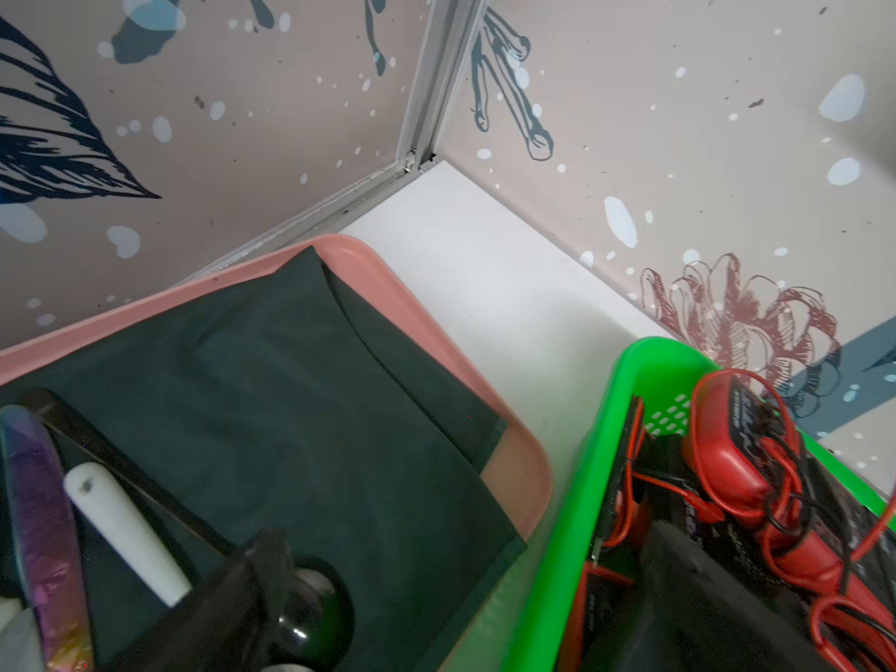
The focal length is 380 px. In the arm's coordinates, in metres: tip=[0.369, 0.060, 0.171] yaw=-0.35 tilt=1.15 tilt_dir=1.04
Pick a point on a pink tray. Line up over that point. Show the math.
Pink tray: at (517, 474)
Going straight down, the gripper lands at: (363, 591)
Offset right in the picture ≈ 0.102 m
Offset up in the picture ≈ 0.071 m
Picture right, in the arm's axes = (cos(yaw), sin(yaw)) = (cos(-0.35), sin(-0.35)) = (0.939, -0.343)
Picture up, in the arm's axes = (-sin(yaw), cos(yaw)) = (0.343, 0.939)
Move = offset right × picture right + offset up × picture up = 0.102 × (0.939, -0.343) + 0.071 × (0.343, 0.939) = (0.120, 0.032) m
Goal = tip + move = (0.369, 0.060) + (0.120, 0.032) = (0.489, 0.092) m
Distance to move = √(0.120² + 0.032²) = 0.124 m
Already lined up (within 0.02 m)? 0.124 ≥ 0.02, so no
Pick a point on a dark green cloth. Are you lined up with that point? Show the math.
Dark green cloth: at (274, 401)
Going straight down, the gripper lands at: (363, 591)
Offset right in the picture ≈ -0.071 m
Offset up in the picture ≈ 0.090 m
Picture right, in the arm's axes = (cos(yaw), sin(yaw)) = (cos(-0.35), sin(-0.35)) = (0.939, -0.343)
Picture up, in the arm's axes = (-sin(yaw), cos(yaw)) = (0.343, 0.939)
Move = offset right × picture right + offset up × picture up = -0.071 × (0.939, -0.343) + 0.090 × (0.343, 0.939) = (-0.036, 0.109) m
Goal = tip + move = (0.369, 0.060) + (-0.036, 0.109) = (0.333, 0.169) m
Distance to move = √((-0.036)² + 0.109²) = 0.115 m
Lined up (within 0.02 m)? 0.115 ≥ 0.02, so no
